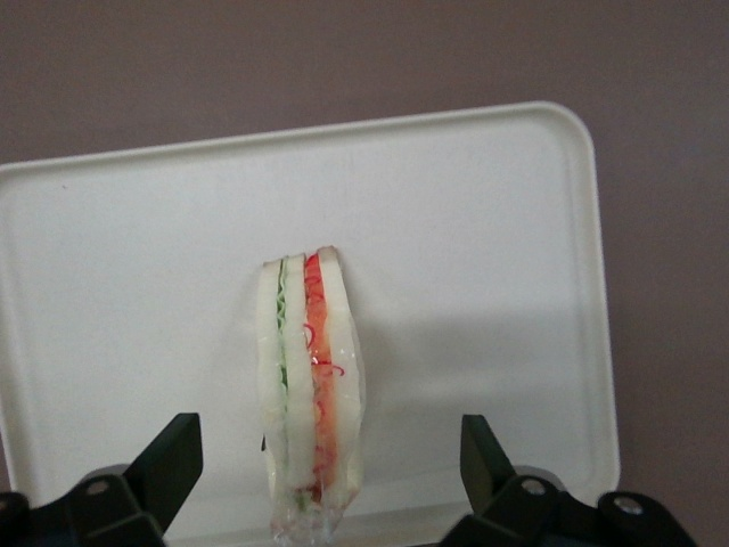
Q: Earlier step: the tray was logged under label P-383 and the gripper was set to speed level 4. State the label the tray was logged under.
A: P-383
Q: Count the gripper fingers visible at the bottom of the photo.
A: There are two gripper fingers visible.
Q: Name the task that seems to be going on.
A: Picking up or placing a sandwich on a tray
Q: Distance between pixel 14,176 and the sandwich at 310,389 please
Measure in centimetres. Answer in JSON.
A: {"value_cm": 22.2}
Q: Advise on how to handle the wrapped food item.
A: Grip it gently from both sides so that the soft bread and filling aren't squashed.
